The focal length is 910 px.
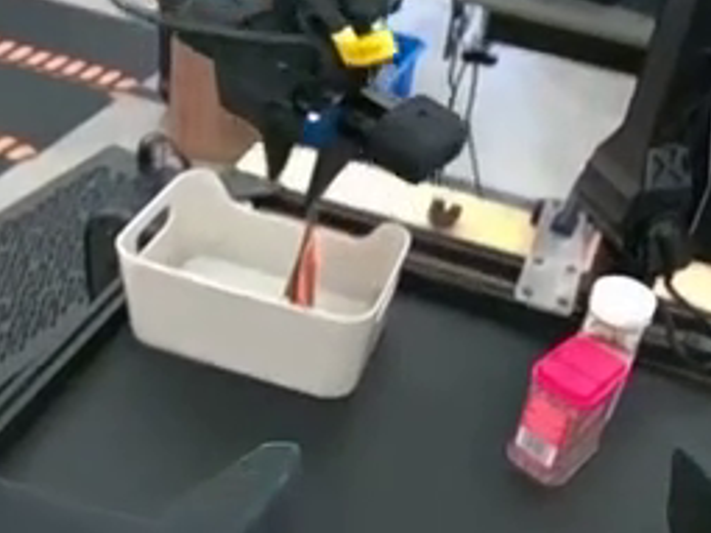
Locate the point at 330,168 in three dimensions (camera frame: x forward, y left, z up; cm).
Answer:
(57.1, 1.5, 6.0)

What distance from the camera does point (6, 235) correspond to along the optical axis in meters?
1.260

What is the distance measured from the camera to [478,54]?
1.150 meters

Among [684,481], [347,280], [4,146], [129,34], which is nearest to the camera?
[684,481]

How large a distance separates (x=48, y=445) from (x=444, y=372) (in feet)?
0.974

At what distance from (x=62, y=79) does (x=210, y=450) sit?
8.799 ft

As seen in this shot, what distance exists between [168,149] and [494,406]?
0.954 m

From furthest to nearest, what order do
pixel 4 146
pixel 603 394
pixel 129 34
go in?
pixel 129 34
pixel 4 146
pixel 603 394

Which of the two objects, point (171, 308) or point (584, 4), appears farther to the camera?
point (584, 4)

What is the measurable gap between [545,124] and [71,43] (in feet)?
5.523

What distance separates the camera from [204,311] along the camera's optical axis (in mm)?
648

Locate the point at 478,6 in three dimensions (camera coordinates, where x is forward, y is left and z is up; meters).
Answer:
(1.069, -0.144, 0.298)

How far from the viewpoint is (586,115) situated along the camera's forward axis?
10.806 feet

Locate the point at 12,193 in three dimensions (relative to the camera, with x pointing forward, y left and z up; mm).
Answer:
(2440, 897, 185)

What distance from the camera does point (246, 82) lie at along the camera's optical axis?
49.2 centimetres

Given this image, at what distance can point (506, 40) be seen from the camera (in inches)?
43.34

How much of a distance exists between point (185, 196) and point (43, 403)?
0.204 metres

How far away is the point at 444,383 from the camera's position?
701 millimetres

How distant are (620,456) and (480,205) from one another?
33.8 cm

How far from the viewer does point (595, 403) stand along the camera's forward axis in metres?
0.584

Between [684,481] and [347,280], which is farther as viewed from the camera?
[347,280]

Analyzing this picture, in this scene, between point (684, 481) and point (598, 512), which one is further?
point (598, 512)

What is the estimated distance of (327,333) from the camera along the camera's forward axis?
624mm
